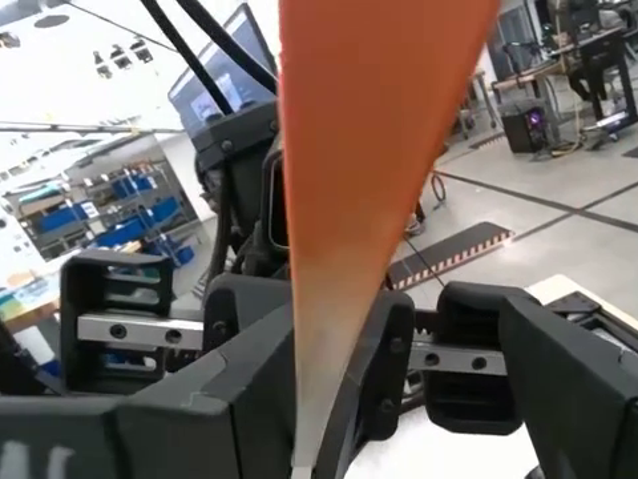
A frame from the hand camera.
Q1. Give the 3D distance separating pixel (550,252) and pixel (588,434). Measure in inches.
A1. In the real scene, pixel (550,252) and pixel (588,434) are separated by 114.0 inches, point to point.

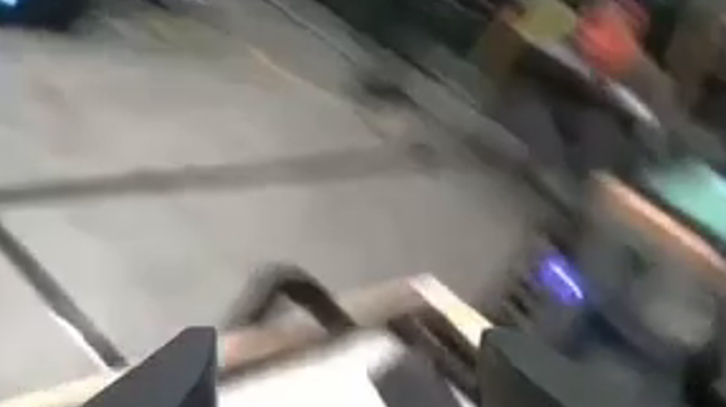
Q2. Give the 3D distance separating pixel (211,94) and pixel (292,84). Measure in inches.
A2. In the real scene, pixel (211,94) and pixel (292,84) are separated by 29.9 inches, point to point.

